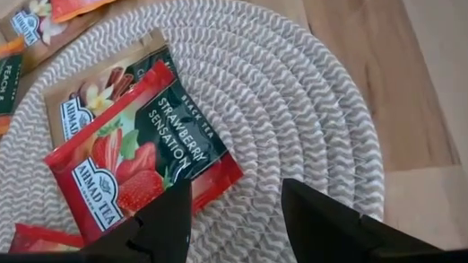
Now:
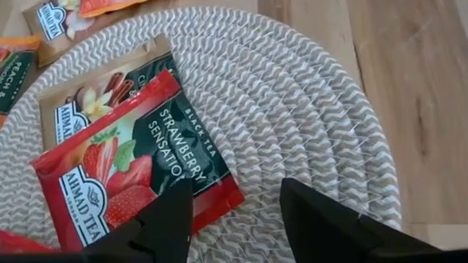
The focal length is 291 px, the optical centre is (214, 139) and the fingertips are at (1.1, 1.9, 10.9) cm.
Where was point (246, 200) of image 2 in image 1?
[245, 175]
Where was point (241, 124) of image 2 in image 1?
[235, 106]
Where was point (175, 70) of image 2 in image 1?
[171, 61]
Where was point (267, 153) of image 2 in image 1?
[261, 131]
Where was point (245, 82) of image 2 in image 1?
[235, 67]
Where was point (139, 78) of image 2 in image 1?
[138, 72]
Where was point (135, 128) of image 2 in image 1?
[137, 119]
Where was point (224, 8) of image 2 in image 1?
out of view
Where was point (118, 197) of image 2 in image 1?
[128, 183]
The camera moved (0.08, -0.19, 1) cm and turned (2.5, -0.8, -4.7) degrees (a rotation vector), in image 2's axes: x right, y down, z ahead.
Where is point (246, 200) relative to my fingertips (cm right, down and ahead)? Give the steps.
Match in image 1: (245, 175)
Lens distortion: small
Without the rotation = (245, 175) rotated by (-2.5, 0.8, 4.7) degrees = (246, 191)
Parallax in y = 191 - 200 = -9 px, too small to triangulate
Depth by eye ≈ 11.1 cm
Right of the camera = (x - centre x) * depth / focal length = (246 - 214) * 11.1 / 291 = 1.2 cm
Down from the camera = (y - centre y) * depth / focal length = (200 - 139) * 11.1 / 291 = 2.3 cm
From the fingertips = (right, down, depth) - fingertips = (1.2, 2.3, 11.1) - (1.1, 1.9, 10.9) = (0.1, 0.4, 0.2) cm
Is that point where the fingertips would close? yes
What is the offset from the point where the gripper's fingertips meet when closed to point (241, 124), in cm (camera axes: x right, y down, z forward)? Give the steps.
Match in image 1: (235, 106)
Lens distortion: small
Without the rotation = (235, 106) rotated by (-2.5, 0.8, 4.7) degrees = (241, 121)
Parallax in y = 121 - 124 = -3 px, too small to triangulate
Depth by eye ≈ 12.3 cm
Right of the camera = (x - centre x) * depth / focal length = (241 - 214) * 12.3 / 291 = 1.1 cm
Down from the camera = (y - centre y) * depth / focal length = (124 - 139) * 12.3 / 291 = -0.6 cm
From the fingertips = (right, down, depth) - fingertips = (1.1, -0.6, 12.3) - (1.1, 1.9, 10.9) = (0.0, -2.5, 1.4) cm
Is that point where the fingertips would close? no
